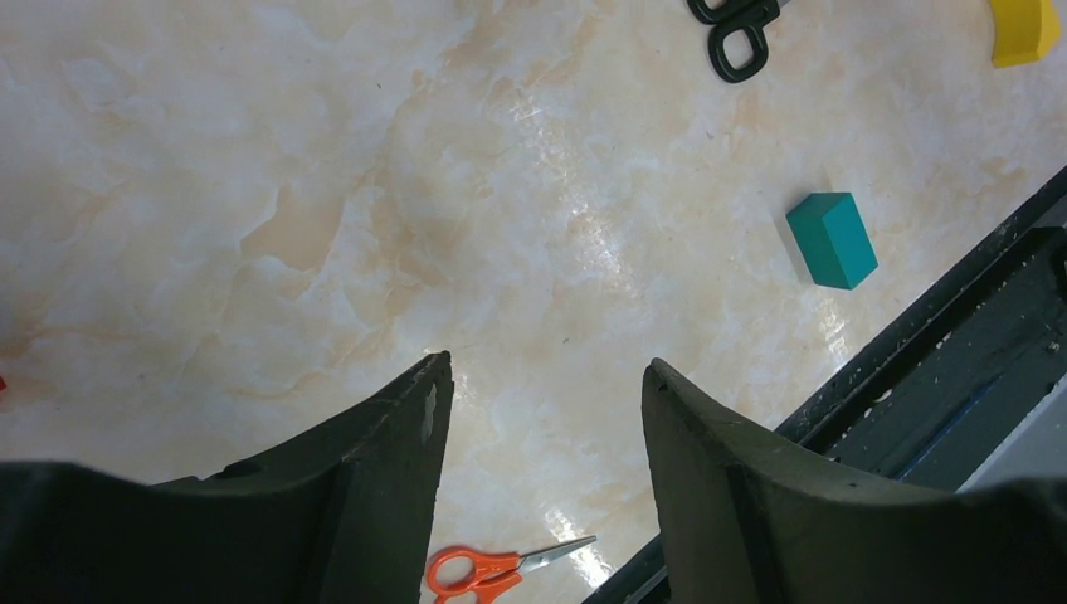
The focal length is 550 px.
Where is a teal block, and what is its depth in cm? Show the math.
Pixel: (828, 227)
Edge pixels: (814, 194), (852, 288)
Size in the image = √((852 - 814)² + (288 - 194)²) = 101 px
True size ≈ 5.6 cm
Depth = focal length × true size / size in the image = 550 × 5.6 / 101 = 30.5 cm
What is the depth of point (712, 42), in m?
0.270
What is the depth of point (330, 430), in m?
0.092
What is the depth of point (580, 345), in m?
0.273
